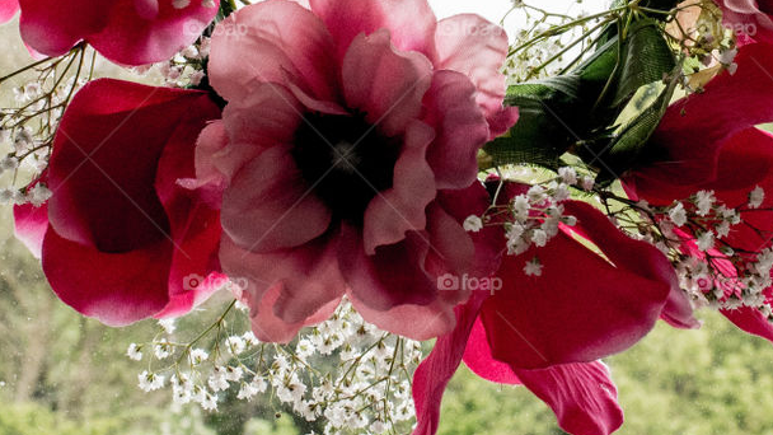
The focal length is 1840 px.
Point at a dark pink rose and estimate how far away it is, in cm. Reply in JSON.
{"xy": [354, 150], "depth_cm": 45.5}
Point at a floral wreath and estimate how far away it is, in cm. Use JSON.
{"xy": [355, 66], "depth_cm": 44.5}
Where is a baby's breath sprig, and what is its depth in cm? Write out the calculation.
Position in the image: (296, 377)
Endpoints: (131, 347), (411, 400)
Size in the image = √((411 − 131)² + (400 − 347)²) = 285 px
Actual size ≈ 8.2 cm
Depth = focal length × actual size ÷ size in the image = 1840 × 8.2 ÷ 285 = 52.9 cm
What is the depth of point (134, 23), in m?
0.47
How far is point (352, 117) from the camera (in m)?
0.46
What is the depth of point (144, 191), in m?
0.47
